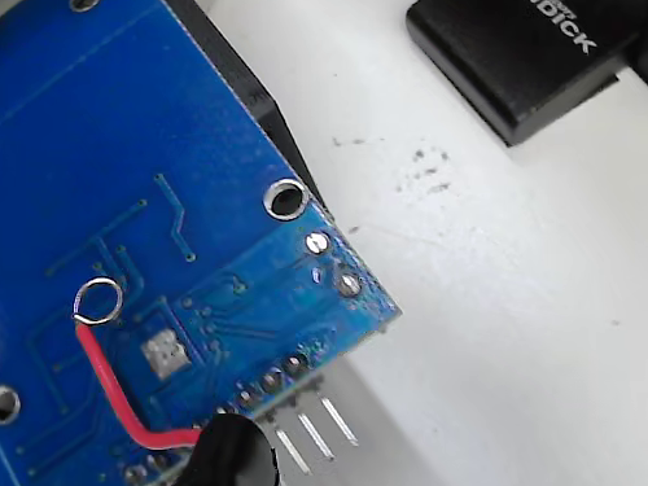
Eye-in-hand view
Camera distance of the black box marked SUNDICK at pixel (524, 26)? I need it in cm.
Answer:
It's roughly 22.8 cm from the lens.
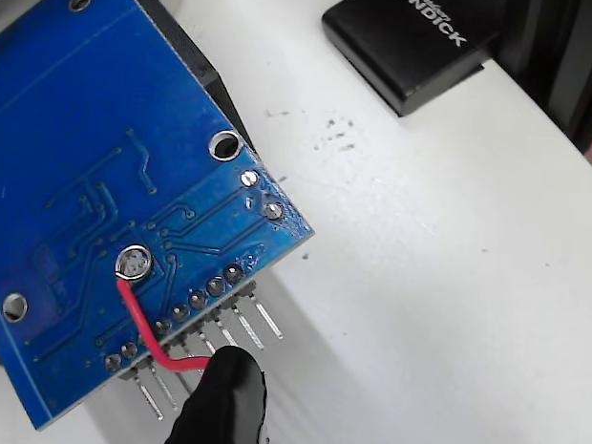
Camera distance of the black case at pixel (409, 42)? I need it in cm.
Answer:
It's roughly 21.9 cm from the lens.
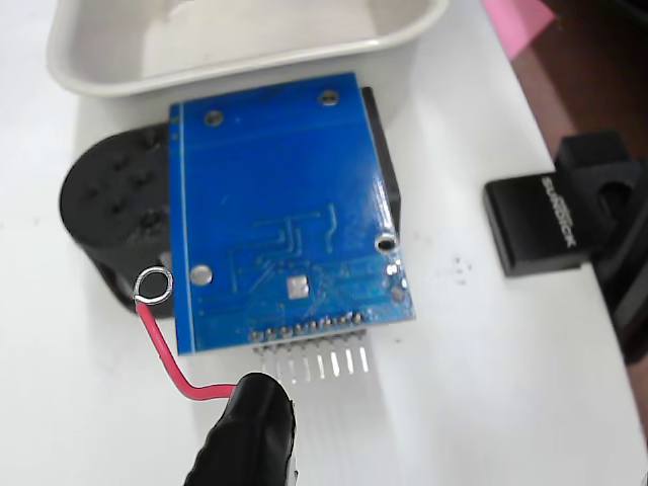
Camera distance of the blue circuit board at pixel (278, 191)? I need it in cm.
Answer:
It's roughly 25.9 cm from the lens.
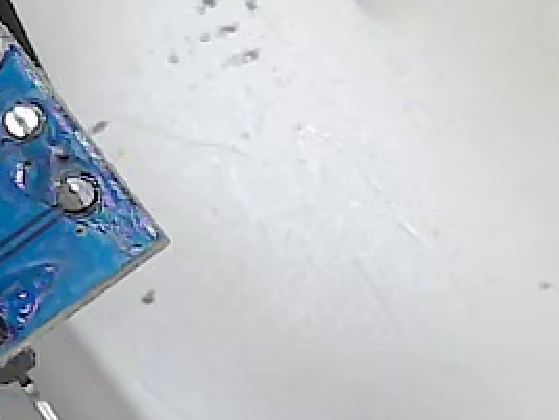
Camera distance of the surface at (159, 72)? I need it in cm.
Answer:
It's roughly 22.4 cm from the lens.
